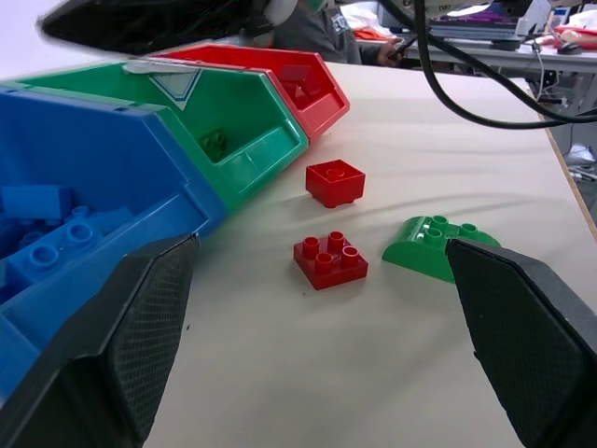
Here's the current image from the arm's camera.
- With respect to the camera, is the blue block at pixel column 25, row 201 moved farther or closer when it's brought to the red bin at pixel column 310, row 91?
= farther
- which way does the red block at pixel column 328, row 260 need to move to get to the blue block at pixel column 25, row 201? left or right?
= left
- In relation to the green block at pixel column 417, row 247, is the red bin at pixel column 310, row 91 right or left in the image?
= left
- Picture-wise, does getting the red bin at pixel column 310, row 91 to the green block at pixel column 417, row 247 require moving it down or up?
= down
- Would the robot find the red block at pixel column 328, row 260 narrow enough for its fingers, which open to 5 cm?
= Yes.
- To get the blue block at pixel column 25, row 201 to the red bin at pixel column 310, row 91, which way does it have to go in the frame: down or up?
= up
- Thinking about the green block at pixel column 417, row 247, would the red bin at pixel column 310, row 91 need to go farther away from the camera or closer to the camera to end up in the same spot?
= closer
